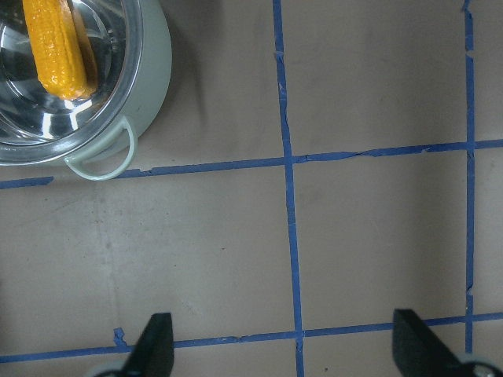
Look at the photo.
Relative to the gripper, the corn @ (x=49, y=20) is on the left.
Moving straight along its axis, the tool tip reaches the level of the corn @ (x=49, y=20) after 9 inches.
